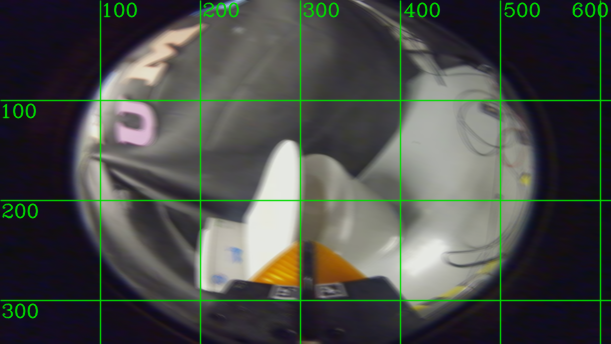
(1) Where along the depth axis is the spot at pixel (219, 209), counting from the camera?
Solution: 61.2 centimeters
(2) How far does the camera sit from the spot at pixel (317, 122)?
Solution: 41.9 centimeters
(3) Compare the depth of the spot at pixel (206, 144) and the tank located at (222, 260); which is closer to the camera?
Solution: the tank located at (222, 260)
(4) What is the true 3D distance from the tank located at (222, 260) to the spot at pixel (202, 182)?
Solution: 38.0 centimeters
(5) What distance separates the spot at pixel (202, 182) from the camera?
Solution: 53.5 centimeters
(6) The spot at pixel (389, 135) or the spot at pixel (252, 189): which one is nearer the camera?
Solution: the spot at pixel (389, 135)
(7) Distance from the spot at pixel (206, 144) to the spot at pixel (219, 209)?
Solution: 35.7 centimeters
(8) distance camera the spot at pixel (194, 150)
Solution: 43.6 centimeters
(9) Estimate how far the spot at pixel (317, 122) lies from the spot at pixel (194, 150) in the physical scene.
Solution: 44.8 centimeters
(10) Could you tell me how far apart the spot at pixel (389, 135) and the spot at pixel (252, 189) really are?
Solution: 57.2 centimeters
